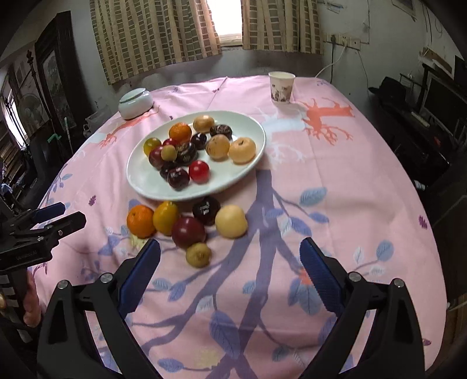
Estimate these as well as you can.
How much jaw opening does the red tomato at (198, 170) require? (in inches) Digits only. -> 1.2
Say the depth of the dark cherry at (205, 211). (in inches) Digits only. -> 8.5
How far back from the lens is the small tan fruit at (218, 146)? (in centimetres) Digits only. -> 27.7
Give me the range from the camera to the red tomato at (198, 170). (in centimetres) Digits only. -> 25.5
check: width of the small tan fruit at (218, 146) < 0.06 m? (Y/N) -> Y.
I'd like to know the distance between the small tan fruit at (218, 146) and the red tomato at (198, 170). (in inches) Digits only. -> 2.1
